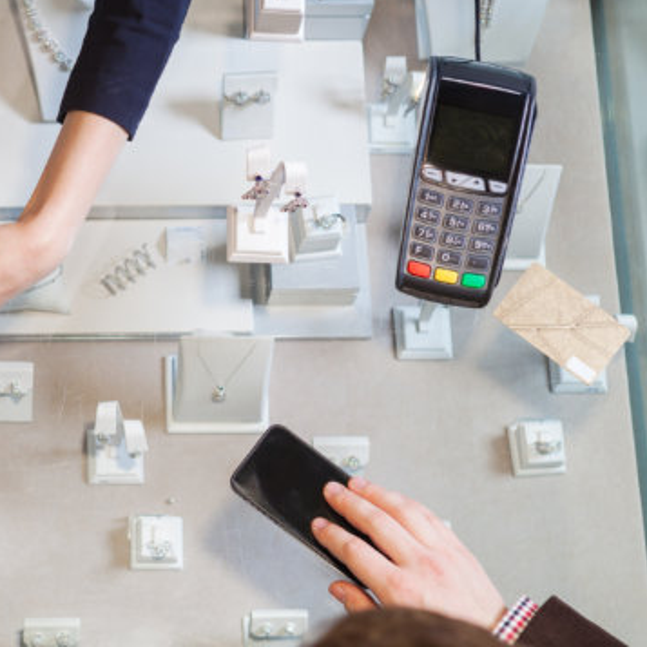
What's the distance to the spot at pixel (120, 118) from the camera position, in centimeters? Around 123.3 cm.
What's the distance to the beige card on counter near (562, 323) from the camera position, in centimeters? Around 129.9 cm.
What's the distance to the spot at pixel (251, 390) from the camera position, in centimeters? Around 127.8 cm.
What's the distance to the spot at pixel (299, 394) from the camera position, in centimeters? Around 131.3 cm.
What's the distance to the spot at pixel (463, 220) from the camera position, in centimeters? Around 125.2 cm.
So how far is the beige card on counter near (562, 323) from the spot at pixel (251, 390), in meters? Just about 0.237 m.
